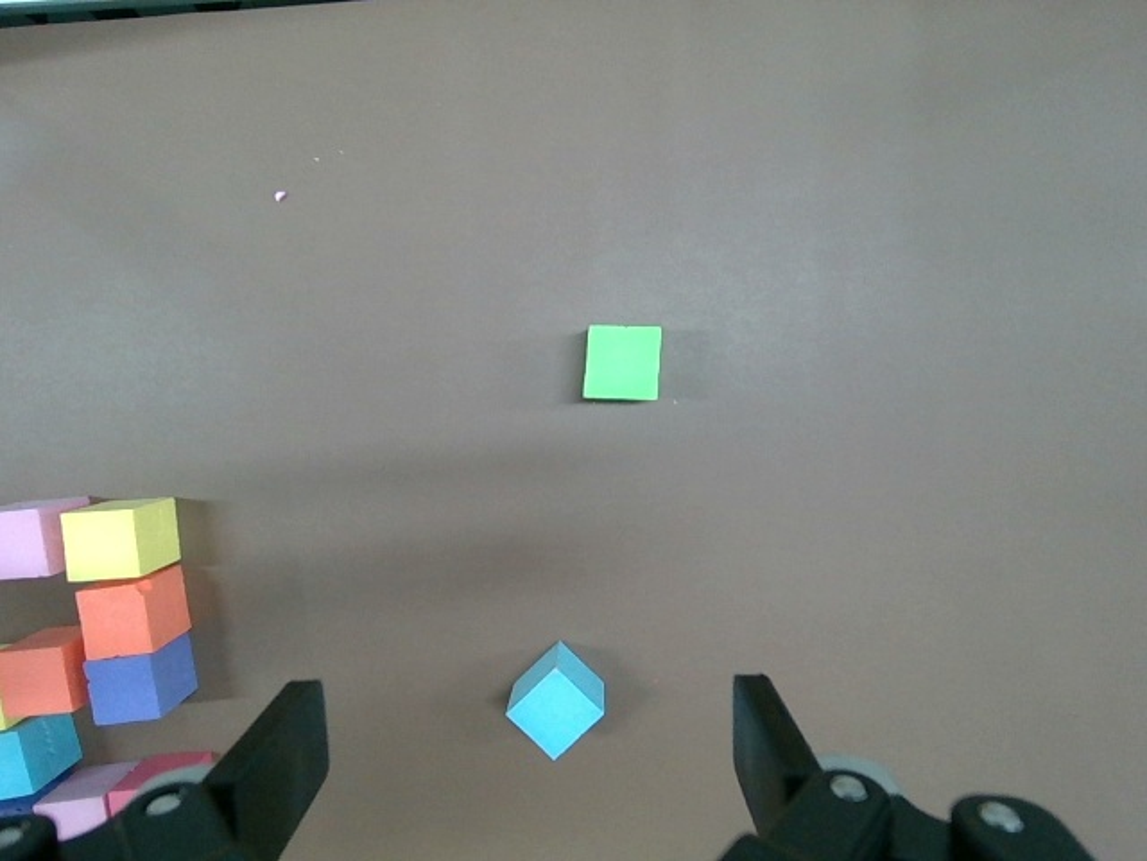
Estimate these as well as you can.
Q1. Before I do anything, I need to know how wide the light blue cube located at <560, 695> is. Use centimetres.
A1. 7.5 cm

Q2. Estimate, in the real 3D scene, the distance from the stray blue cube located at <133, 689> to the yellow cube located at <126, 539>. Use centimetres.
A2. 13.4 cm

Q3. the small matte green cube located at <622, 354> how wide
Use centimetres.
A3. 5.7 cm

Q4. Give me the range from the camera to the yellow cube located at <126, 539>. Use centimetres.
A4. 57.4 cm

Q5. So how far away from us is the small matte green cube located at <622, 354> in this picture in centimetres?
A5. 55.4 cm

